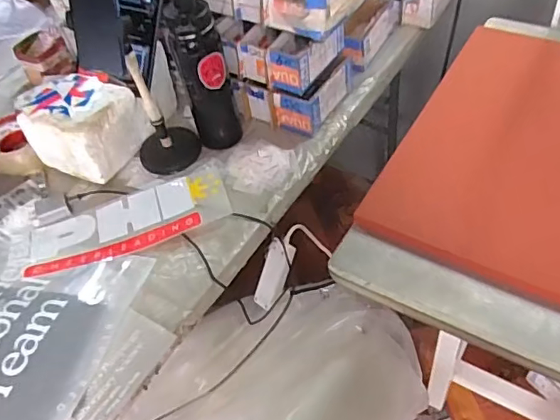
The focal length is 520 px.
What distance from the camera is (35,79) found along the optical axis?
1.197 metres

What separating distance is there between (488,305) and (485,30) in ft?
1.800

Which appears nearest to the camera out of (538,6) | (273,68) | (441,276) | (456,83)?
(441,276)

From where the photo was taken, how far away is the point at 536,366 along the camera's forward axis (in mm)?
519

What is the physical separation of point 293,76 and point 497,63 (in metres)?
0.338

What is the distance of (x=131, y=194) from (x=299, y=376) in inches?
21.76

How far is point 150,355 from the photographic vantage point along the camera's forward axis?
0.718 m

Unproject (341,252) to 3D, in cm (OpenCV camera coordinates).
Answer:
(7.6, 5.2, 63.0)

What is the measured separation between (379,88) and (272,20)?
29.6cm

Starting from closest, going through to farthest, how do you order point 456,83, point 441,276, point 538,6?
point 441,276 → point 456,83 → point 538,6

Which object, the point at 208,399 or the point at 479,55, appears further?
the point at 208,399

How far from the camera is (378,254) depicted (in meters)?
0.612

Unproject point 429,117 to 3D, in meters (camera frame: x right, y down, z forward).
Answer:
(0.226, -0.139, 0.768)

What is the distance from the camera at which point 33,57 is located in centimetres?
118.3

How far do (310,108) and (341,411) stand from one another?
69.2 cm

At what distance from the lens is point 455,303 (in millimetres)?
575

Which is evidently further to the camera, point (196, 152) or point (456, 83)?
point (196, 152)

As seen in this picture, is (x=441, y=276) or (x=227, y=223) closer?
(x=441, y=276)

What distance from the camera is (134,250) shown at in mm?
847

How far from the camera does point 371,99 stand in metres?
1.045

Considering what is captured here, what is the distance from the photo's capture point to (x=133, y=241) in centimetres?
85.5

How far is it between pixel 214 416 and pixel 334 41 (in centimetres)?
77.8

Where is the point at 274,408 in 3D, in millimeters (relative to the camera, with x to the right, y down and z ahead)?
(-12, 428, 1120)
